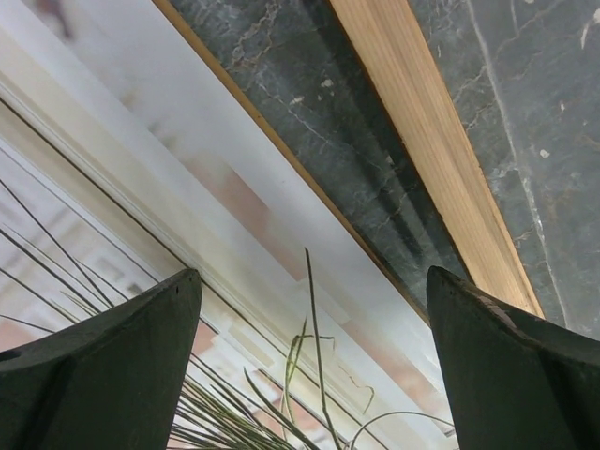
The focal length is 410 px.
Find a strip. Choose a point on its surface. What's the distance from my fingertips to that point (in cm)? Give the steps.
Where the fingertips would meet: pixel (311, 277), depth ≈ 14.9 cm
Strip: pixel (378, 21), depth ≈ 11.4 cm
Forward = object depth − fingertip depth = 11.4 − 14.9 = -3.5 cm
Right of the fingertips ≈ 1.9 cm
Down from the fingertips ≈ -7.7 cm
Distance = √(forward² + right² + down²) = √((-3.5)² + 1.9² + (-7.7)²) = 8.7 cm
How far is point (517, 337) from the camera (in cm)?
8.4
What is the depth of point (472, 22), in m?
0.120
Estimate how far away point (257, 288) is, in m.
0.159
